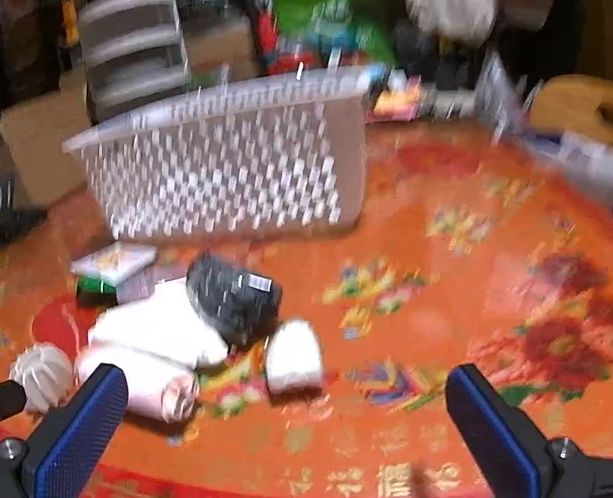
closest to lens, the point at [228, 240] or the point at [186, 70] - The point at [228, 240].
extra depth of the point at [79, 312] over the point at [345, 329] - 5 cm.
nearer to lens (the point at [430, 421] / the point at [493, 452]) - The point at [493, 452].
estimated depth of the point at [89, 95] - 72 cm.
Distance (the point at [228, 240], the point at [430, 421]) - 24 cm.
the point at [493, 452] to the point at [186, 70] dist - 87 cm.
